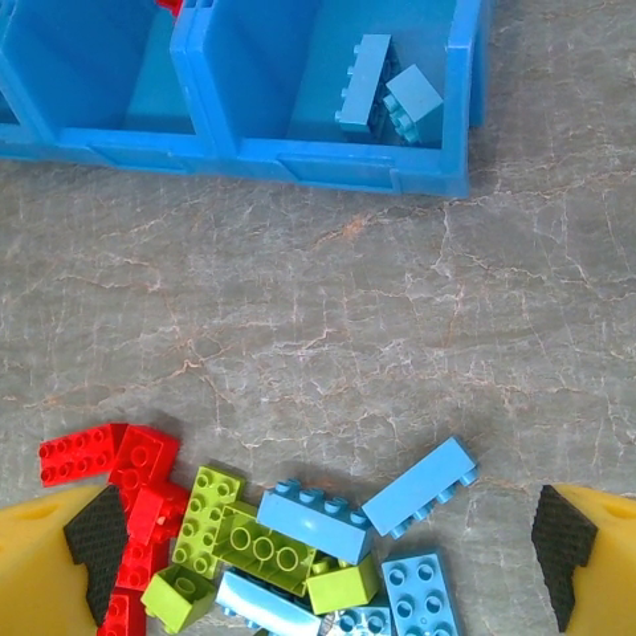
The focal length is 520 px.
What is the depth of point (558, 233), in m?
0.309
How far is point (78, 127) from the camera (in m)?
0.389
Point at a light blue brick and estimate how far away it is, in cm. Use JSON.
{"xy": [422, 602], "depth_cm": 27.5}
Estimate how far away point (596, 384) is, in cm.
28.7
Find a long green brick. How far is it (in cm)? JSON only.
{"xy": [219, 489], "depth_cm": 33.2}
